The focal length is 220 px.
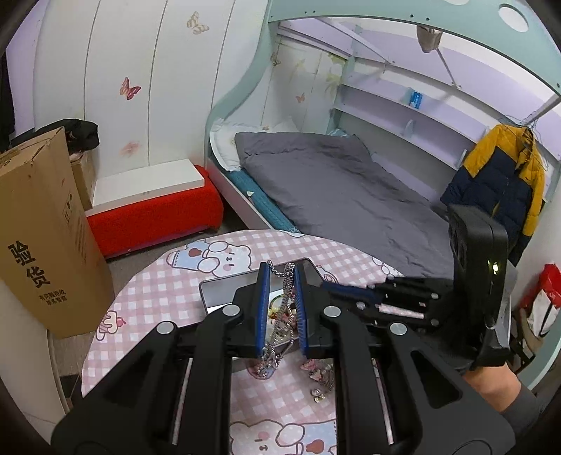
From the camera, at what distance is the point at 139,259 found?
0.999 metres

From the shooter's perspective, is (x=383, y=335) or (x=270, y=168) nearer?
(x=383, y=335)

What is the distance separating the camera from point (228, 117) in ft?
4.159

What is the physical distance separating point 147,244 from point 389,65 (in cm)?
210.5

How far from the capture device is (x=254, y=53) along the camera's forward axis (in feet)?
3.516

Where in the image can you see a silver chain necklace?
(283, 313)

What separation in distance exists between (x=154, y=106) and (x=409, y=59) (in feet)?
5.836

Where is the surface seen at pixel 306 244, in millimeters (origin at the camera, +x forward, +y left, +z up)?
(396, -45, -53)

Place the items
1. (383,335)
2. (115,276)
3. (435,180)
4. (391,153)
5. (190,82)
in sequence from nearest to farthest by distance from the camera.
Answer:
(383,335), (115,276), (190,82), (435,180), (391,153)

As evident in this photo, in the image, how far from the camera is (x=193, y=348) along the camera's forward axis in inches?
2.41

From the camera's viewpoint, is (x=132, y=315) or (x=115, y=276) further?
(x=115, y=276)

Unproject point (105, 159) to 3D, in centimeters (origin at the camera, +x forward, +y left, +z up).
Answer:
(89.8, 100.8, 32.4)

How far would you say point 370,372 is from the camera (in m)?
0.046

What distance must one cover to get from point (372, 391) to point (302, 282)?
0.209ft

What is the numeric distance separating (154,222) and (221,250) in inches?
33.29

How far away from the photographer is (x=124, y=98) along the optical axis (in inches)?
31.19

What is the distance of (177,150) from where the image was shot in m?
1.198

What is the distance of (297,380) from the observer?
198mm
